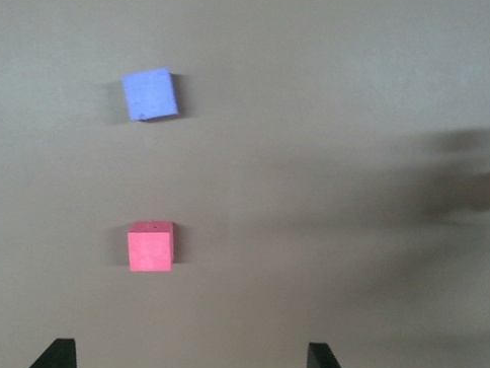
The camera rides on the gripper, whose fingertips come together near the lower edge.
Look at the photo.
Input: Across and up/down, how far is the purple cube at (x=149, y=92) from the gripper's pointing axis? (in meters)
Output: Go 0.080 m to the left and 0.194 m up.
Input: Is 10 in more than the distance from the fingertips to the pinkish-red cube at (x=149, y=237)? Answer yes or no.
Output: no
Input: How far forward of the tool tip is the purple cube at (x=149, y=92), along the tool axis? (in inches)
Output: The purple cube at (x=149, y=92) is 14.7 in ahead.
